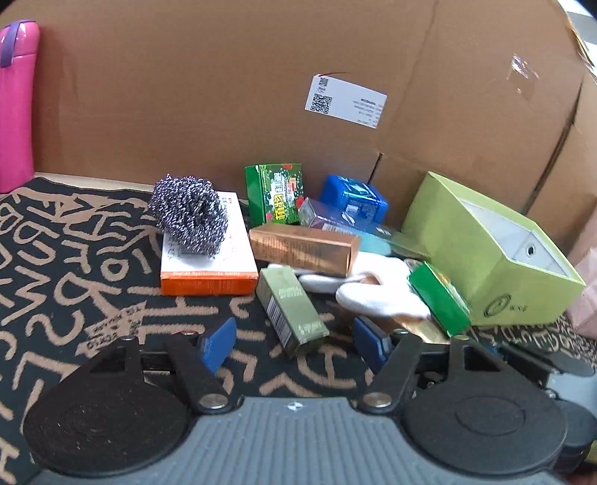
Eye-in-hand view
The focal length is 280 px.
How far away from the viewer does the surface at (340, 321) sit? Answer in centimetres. about 19.9 cm
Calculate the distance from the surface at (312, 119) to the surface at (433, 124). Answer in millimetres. about 142 mm
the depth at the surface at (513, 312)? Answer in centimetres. about 23.2 cm
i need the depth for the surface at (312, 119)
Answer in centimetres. about 25.6 cm
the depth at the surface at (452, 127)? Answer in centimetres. about 26.8 cm
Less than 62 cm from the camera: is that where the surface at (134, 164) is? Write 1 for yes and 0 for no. 1
